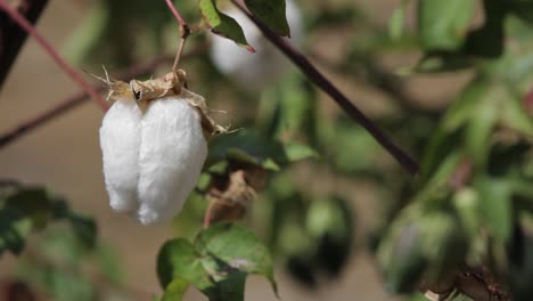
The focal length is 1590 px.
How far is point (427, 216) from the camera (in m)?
0.792
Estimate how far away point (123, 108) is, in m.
0.560
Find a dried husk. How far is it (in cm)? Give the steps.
Position in the image: (161, 91)
Opposite edges: (93, 75), (227, 128)
Size in the image = √((227 − 93)² + (128 − 75)²) = 144 px
Real size ≈ 5.1 cm
Distance from the camera = focal length × real size ÷ size in the image = 1590 × 5.1 ÷ 144 = 56.3 cm
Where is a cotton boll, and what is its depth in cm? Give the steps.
Position in the image: (169, 157)
Opposite edges: (158, 221), (178, 96)
Size in the image = √((178 − 158)² + (221 − 96)²) = 127 px
Real size ≈ 4.4 cm
Distance from the camera = focal length × real size ÷ size in the image = 1590 × 4.4 ÷ 127 = 55.1 cm
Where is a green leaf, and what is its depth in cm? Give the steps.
Position in the image: (236, 251)
Opposite edges: (201, 233), (272, 269)
Size in the image = √((272 − 201)² + (269 − 233)²) = 80 px
Real size ≈ 3.2 cm
Distance from the camera = focal length × real size ÷ size in the image = 1590 × 3.2 ÷ 80 = 63.6 cm
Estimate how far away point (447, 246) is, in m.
0.779
